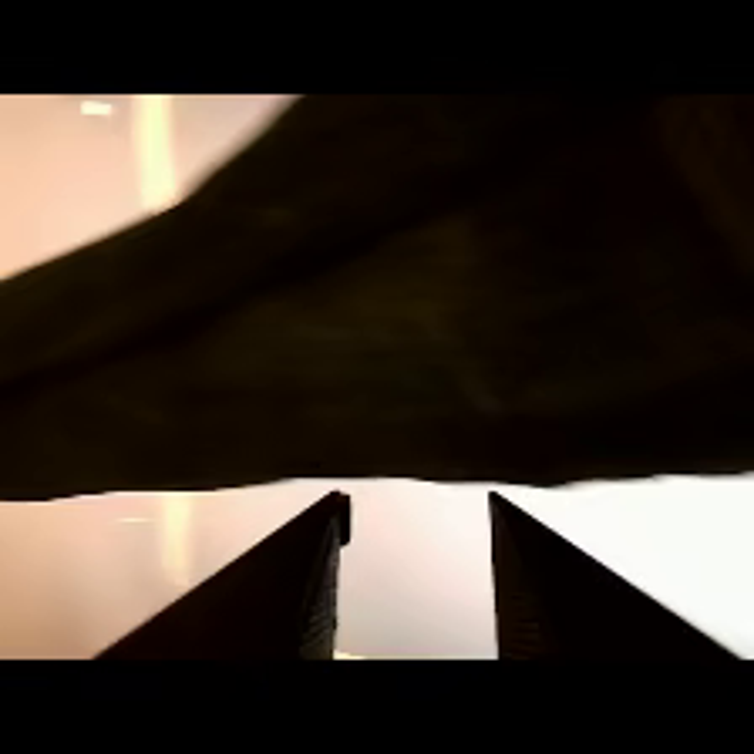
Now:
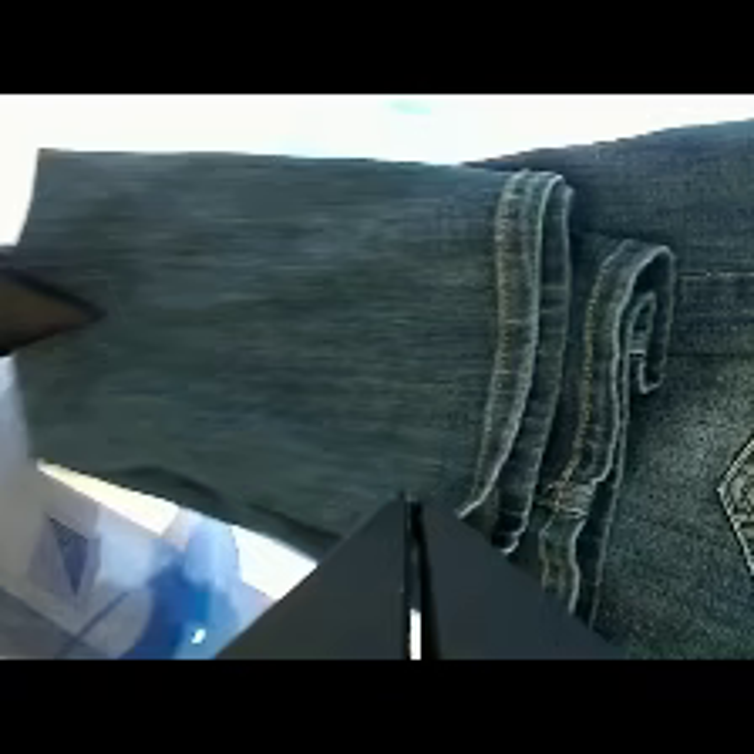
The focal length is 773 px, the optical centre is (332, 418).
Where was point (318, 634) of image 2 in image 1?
on the gripper
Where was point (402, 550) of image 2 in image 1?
on the gripper
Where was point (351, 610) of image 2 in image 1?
on the gripper
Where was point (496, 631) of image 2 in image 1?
on the gripper
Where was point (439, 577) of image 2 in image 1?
on the gripper
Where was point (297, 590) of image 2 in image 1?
on the gripper
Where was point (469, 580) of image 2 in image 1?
on the gripper
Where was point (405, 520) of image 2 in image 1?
on the gripper
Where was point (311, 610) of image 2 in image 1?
on the gripper
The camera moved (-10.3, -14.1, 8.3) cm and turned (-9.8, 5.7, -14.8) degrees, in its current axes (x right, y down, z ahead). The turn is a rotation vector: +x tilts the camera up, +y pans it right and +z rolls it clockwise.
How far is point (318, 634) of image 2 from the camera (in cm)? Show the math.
Same point in image 1: it moves with the camera, so can't triangulate
Depth by eye ≈ 10.3 cm
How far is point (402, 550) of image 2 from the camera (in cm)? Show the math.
Same point in image 1: it moves with the camera, so can't triangulate
Depth by eye ≈ 13.3 cm
